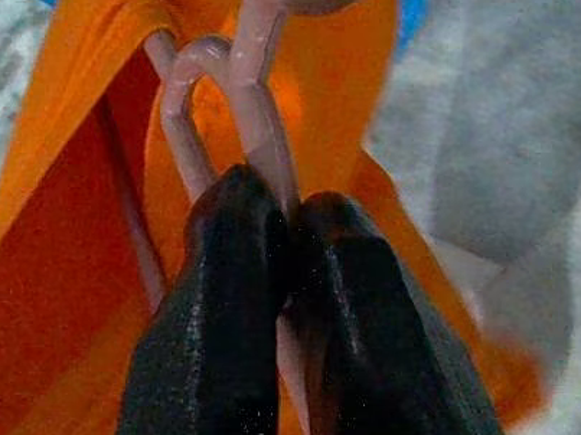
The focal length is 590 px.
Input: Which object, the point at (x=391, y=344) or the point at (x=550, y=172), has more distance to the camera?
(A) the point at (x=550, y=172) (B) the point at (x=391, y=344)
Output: (A)
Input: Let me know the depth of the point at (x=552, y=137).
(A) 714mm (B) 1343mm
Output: (A)
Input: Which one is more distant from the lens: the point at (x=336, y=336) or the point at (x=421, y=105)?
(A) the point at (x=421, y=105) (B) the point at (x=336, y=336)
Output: (A)
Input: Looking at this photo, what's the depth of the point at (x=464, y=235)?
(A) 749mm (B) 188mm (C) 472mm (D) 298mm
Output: (A)
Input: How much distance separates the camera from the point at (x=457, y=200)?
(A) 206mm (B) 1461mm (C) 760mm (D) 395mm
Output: (C)
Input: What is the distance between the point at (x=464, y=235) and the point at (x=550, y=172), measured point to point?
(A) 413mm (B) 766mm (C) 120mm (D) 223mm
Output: (C)
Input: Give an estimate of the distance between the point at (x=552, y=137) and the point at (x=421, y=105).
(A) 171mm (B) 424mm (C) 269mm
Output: (A)
